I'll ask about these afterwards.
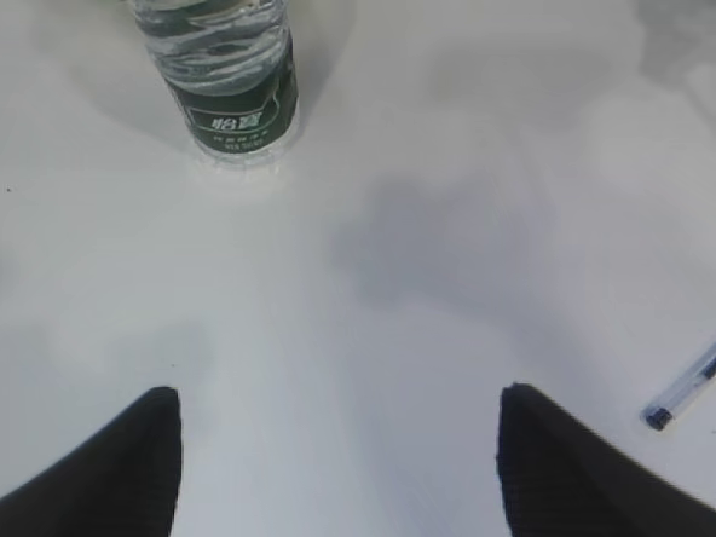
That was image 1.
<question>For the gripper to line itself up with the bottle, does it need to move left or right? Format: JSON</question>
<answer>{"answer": "left"}</answer>
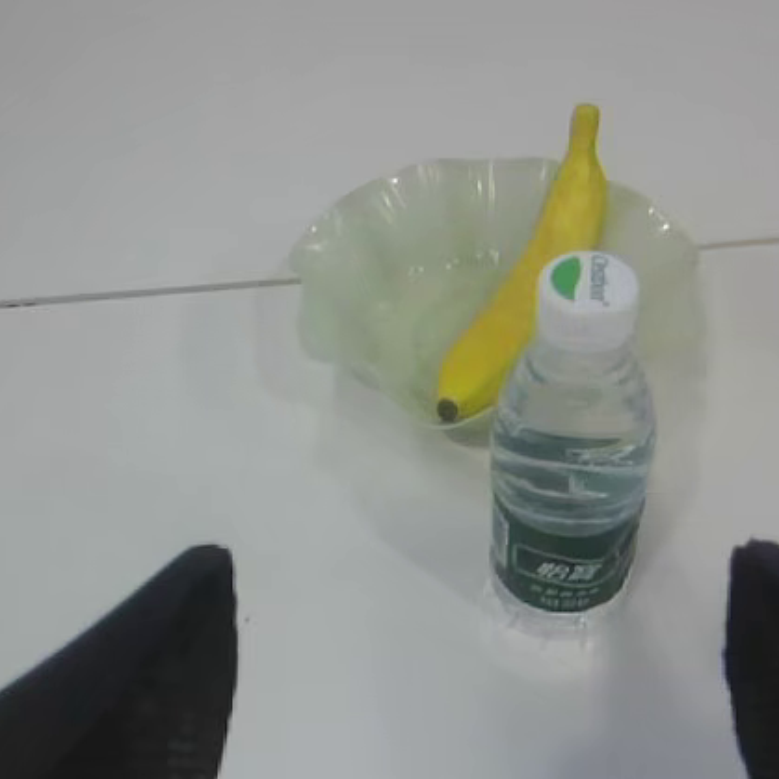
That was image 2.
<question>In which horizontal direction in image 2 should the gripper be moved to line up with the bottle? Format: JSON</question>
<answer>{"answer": "right"}</answer>
